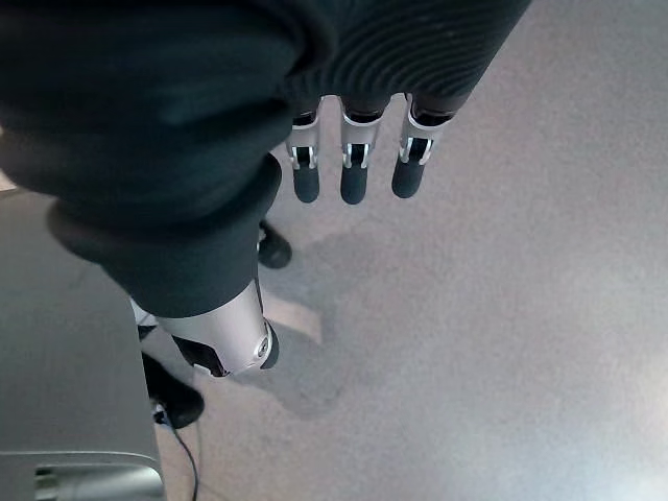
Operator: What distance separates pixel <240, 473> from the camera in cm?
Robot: 55.8 cm
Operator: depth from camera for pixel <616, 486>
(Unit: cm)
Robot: 54.7 cm
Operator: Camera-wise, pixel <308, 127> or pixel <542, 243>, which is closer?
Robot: Pixel <308, 127>
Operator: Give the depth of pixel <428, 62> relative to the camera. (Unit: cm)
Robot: 7.9 cm
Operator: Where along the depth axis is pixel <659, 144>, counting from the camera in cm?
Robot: 53.7 cm
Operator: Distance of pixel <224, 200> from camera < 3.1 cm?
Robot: No
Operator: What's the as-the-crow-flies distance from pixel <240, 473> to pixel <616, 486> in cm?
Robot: 63.6 cm
